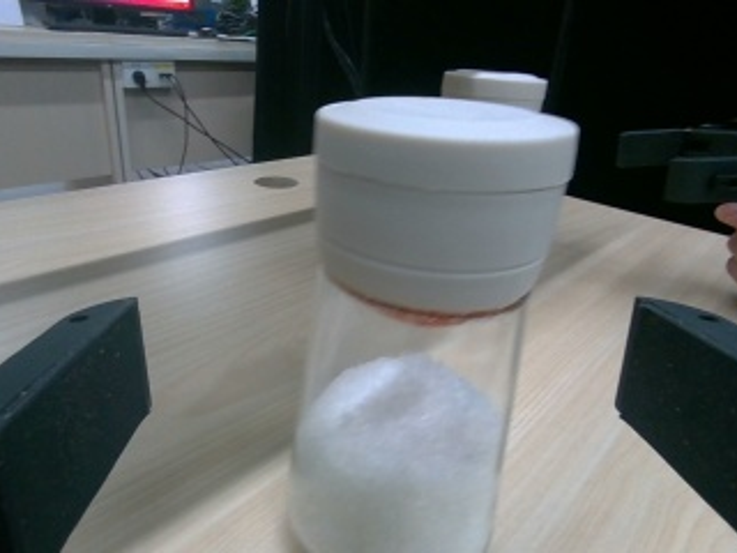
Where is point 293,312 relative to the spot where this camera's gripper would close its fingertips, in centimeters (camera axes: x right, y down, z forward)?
(-4.9, 1.4, 19.1)

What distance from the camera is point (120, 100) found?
4.840 ft

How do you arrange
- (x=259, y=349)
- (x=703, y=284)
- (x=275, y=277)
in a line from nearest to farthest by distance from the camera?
(x=259, y=349) < (x=275, y=277) < (x=703, y=284)

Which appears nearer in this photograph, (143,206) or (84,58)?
(143,206)

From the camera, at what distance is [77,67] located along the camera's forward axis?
1.363 metres

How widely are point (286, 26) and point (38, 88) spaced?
71.5 centimetres

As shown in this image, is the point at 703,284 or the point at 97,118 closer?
the point at 703,284

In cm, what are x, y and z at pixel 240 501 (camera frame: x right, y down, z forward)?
(-4.6, 8.1, 17.7)

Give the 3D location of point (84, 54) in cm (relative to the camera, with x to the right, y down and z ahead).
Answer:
(-79.1, -61.8, 133.6)

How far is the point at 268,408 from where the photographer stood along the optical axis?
0.224 meters

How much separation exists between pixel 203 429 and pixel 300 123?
1.459 m

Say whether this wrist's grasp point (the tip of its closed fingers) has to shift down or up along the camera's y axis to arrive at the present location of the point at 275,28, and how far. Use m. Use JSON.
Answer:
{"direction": "up", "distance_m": 0.733}

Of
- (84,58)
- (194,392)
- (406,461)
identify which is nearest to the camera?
(406,461)

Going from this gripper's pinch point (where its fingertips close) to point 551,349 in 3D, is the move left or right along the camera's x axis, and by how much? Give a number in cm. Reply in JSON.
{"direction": "right", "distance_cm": 10.4}

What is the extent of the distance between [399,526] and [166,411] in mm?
126

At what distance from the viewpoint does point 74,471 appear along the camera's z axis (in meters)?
0.068

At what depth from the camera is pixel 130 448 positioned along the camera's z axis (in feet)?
0.630

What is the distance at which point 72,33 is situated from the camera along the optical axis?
1472mm

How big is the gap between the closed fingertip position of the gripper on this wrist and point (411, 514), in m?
0.059

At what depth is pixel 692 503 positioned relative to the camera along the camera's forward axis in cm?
20.3

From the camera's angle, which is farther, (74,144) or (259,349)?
(74,144)

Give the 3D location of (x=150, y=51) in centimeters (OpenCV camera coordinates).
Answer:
(-66.1, -68.2, 147.4)

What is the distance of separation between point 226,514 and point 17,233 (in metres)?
0.315

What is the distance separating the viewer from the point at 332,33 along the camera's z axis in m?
1.475

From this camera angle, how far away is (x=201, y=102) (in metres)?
1.672

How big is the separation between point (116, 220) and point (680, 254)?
20.09 inches

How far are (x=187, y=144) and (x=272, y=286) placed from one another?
1.531m
